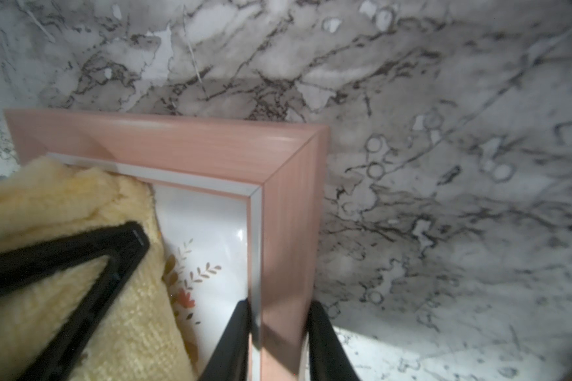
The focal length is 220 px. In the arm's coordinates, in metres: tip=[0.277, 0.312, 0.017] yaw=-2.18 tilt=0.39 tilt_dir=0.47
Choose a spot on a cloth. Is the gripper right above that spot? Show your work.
Cloth: at (40, 204)
Where the gripper would land: (282, 318)
Gap right in the image ≈ -0.070 m
Gap up in the image ≈ 0.051 m
Image right, in the arm's axes = (cos(yaw), sin(yaw)) = (cos(-2.18), sin(-2.18)) = (-0.572, -0.820)
Image up, in the arm's axes = (-sin(yaw), cos(yaw)) = (0.820, -0.572)
Move = gap right × image right + gap up × image up = -0.070 × (-0.572, -0.820) + 0.051 × (0.820, -0.572) = (0.082, 0.028) m
Target = tip + move = (0.277, 0.312) + (0.082, 0.028) = (0.359, 0.340) m
Length of the move = √(0.082² + 0.028²) = 0.087 m
Lined up (within 0.02 m)? 0.087 ≥ 0.02, so no
